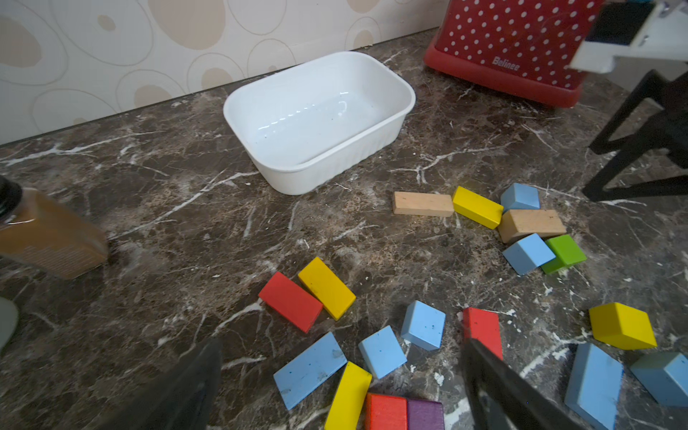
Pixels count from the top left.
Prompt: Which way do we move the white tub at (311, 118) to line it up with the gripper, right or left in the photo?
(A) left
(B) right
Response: B

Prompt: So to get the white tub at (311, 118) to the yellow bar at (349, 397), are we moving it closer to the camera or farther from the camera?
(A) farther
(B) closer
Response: B

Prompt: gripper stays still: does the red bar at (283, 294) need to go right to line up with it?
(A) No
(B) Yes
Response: B

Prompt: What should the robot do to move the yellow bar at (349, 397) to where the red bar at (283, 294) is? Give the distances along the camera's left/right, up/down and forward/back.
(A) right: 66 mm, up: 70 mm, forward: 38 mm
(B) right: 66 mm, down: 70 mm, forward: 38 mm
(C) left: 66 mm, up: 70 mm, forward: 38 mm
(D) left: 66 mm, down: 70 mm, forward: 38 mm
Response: C

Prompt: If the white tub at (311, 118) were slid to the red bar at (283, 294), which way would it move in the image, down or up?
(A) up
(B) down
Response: B

